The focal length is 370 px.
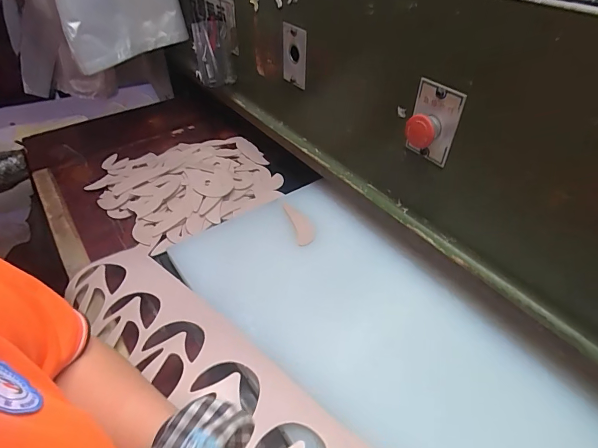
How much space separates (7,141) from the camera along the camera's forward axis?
1223mm

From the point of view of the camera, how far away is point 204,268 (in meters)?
0.587

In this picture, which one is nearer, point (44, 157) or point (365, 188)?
point (365, 188)

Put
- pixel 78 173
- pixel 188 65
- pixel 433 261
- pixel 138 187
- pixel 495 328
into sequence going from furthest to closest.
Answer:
pixel 188 65 → pixel 78 173 → pixel 138 187 → pixel 433 261 → pixel 495 328

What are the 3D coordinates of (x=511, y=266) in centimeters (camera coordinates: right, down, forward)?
(24.0, 4.9, 42.2)

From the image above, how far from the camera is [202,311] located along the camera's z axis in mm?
471

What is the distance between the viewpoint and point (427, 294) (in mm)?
502

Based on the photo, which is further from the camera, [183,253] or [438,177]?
[183,253]

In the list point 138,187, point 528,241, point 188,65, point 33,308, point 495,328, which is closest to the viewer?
point 33,308

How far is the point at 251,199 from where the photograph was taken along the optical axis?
68.1cm

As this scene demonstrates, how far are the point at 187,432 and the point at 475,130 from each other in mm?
396

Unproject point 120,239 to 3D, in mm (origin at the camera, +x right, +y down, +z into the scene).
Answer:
(-294, 26, 614)

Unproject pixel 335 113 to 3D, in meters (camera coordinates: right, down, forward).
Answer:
(0.059, -0.180, 0.607)

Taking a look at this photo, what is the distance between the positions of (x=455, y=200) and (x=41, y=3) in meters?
0.788

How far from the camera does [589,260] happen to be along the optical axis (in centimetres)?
35.1

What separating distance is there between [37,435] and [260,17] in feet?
2.111

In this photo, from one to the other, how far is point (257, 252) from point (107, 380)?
1.000ft

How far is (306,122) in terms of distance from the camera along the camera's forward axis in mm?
663

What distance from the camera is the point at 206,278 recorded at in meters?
0.582

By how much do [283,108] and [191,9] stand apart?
0.338 m

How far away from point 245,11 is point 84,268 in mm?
516

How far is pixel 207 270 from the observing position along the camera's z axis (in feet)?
1.926

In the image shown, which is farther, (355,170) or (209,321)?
(355,170)
